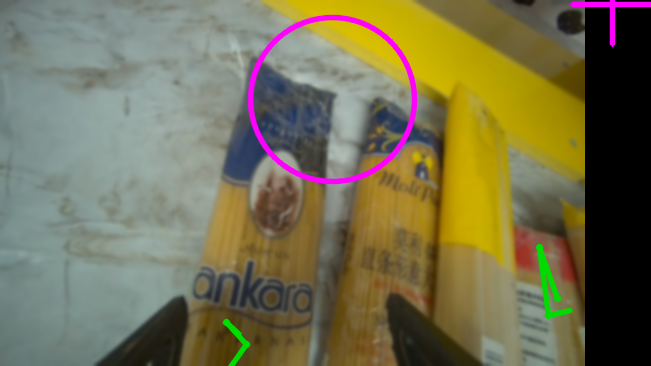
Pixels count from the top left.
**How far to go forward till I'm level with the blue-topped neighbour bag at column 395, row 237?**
about 5.4 centimetres

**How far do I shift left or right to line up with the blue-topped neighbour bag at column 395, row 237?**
right: 7.7 centimetres

